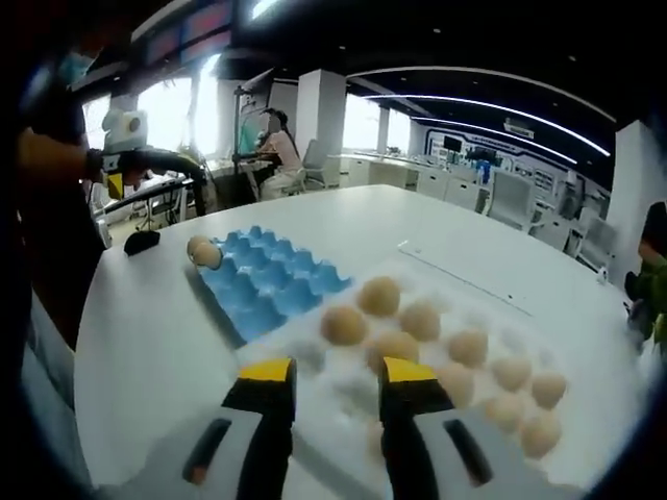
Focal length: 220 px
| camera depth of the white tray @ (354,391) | 13.2 cm |
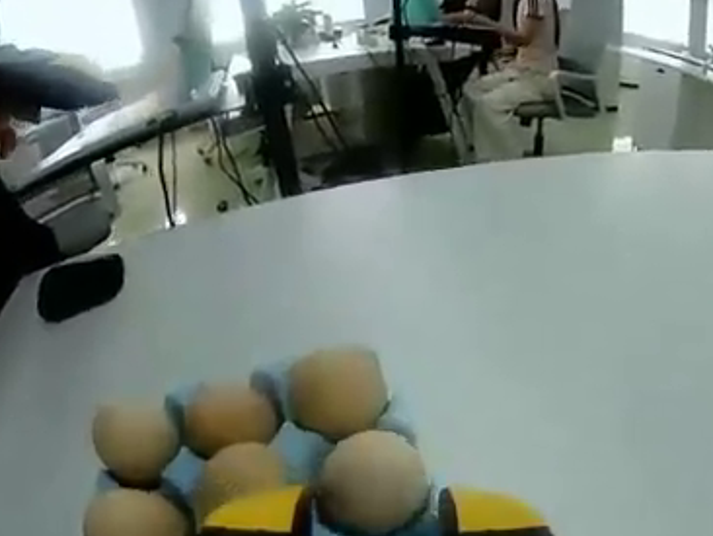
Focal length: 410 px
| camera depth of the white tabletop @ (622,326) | 22.2 cm |
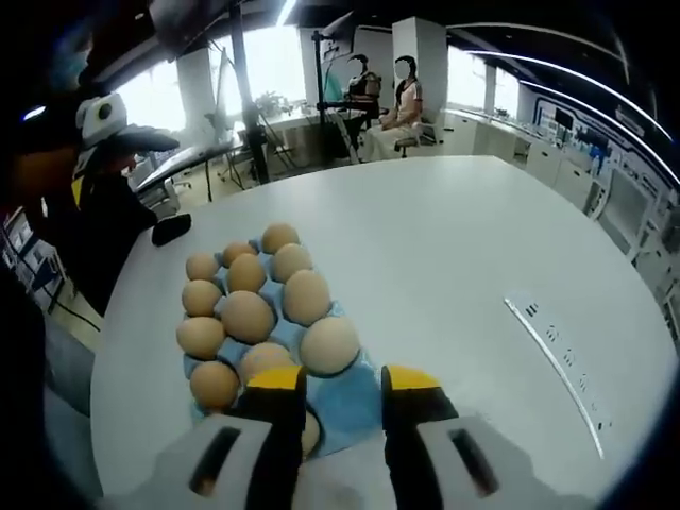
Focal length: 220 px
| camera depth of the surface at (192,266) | 20.4 cm |
